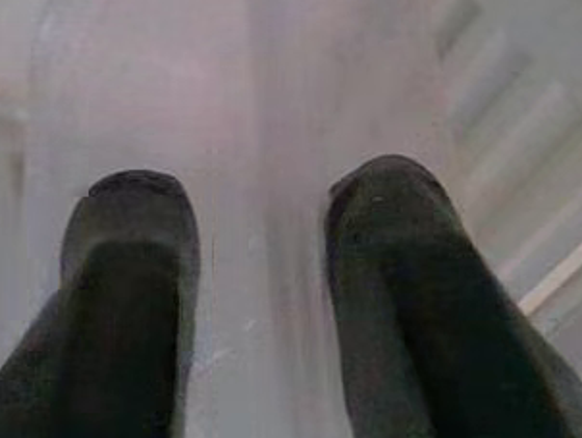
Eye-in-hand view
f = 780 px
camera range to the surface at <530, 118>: 0.289 metres
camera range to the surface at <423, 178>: 0.102 metres
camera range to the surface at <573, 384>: 0.068 metres
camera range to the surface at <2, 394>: 0.064 metres
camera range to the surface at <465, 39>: 0.308 metres
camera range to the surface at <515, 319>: 0.071 metres
